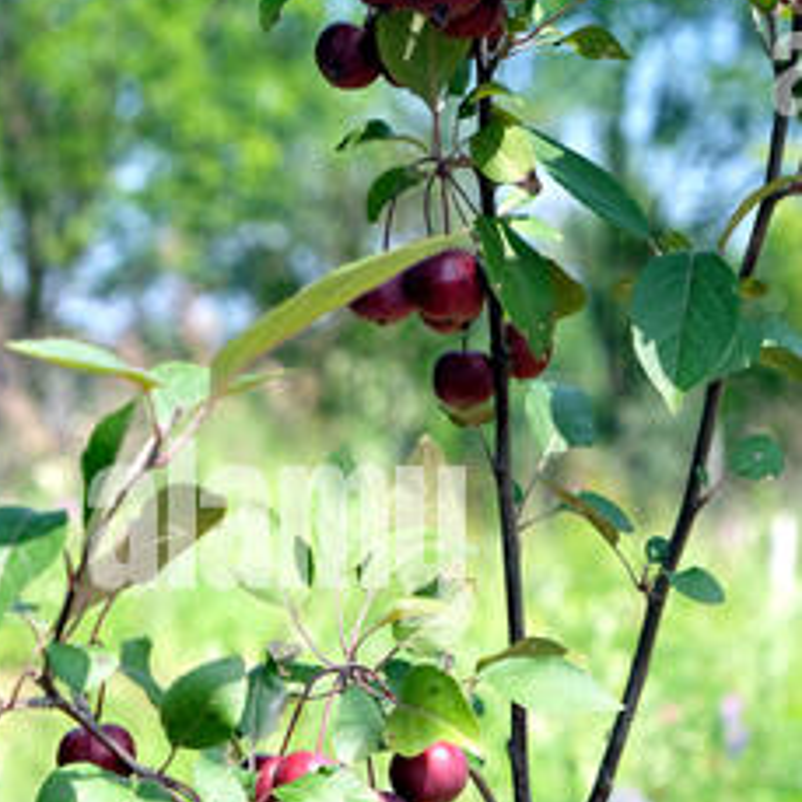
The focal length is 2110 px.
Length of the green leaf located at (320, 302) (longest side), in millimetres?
About 75 millimeters.

